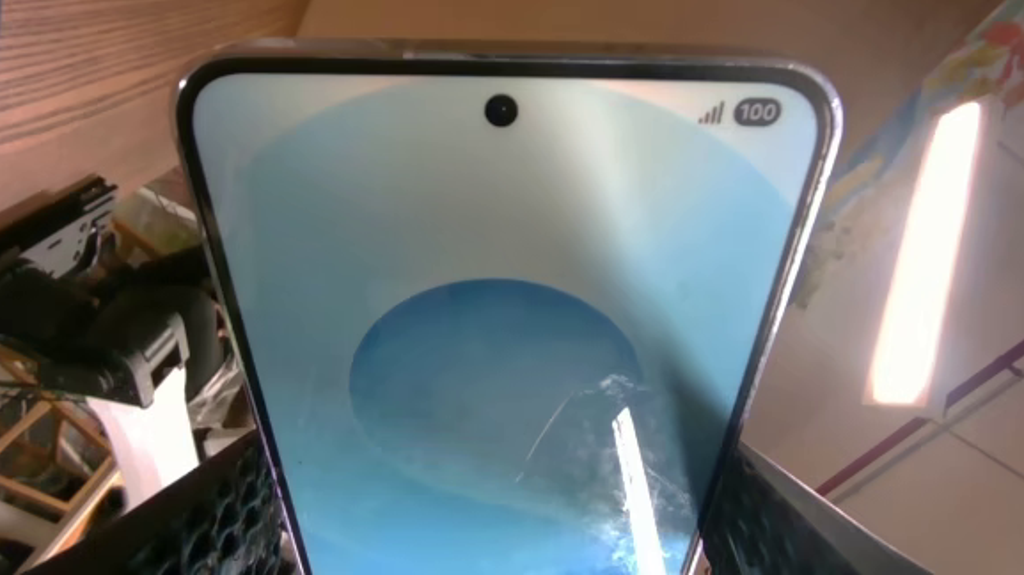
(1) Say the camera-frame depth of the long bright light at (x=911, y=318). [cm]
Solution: The long bright light at (x=911, y=318) sits 198.0 cm from the camera.
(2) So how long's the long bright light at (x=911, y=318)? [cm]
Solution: A ruler laid along the long bright light at (x=911, y=318) would read about 110.6 cm.
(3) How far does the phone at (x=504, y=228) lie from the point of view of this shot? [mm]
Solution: In this image, the depth of the phone at (x=504, y=228) is roughly 71 mm.
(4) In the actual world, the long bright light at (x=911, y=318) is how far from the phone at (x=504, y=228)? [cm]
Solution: The real-world distance between the long bright light at (x=911, y=318) and the phone at (x=504, y=228) is approximately 240.2 cm.
